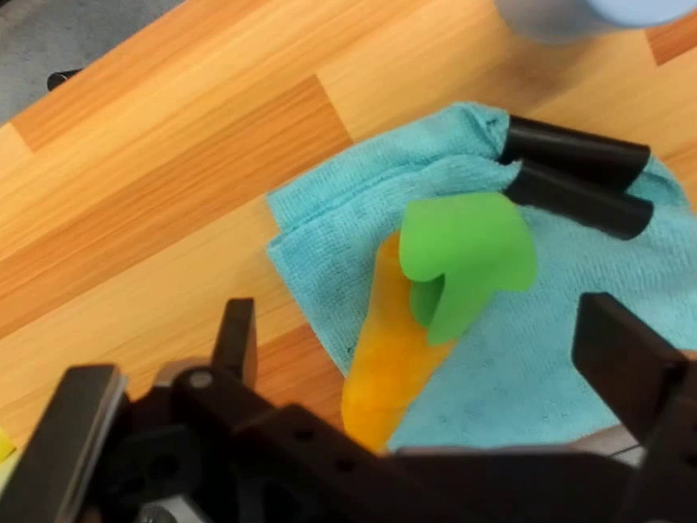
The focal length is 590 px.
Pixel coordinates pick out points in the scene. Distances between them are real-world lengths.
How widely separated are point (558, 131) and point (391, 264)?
0.260ft

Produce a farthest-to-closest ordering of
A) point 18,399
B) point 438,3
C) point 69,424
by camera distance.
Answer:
point 18,399 > point 438,3 > point 69,424

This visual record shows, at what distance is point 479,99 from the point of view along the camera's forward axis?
240 millimetres

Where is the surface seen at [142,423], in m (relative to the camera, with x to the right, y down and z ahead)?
(-0.038, 0.030, 0.108)

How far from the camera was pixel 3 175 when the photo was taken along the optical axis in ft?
0.84

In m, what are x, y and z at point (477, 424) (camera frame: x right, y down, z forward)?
(0.056, 0.071, 0.262)

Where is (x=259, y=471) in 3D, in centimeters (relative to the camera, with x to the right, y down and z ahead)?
(-1.4, 3.2, 9.0)

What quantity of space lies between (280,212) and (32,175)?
11.4 centimetres

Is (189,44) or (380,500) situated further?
(189,44)

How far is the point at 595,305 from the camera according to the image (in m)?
0.15

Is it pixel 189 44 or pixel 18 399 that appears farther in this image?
pixel 18 399

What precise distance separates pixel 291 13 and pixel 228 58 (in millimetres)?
31

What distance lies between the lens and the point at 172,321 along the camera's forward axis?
0.916 ft

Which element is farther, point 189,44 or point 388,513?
point 189,44

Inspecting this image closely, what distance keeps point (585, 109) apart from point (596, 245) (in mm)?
54

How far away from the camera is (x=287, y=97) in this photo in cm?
24.2

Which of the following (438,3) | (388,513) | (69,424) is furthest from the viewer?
(438,3)

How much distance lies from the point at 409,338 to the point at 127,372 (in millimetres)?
158

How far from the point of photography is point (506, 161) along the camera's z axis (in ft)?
0.75

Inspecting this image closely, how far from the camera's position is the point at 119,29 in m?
0.78

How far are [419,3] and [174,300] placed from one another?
0.17m

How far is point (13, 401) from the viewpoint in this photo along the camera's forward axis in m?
0.30

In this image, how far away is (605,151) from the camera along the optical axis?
0.22 metres
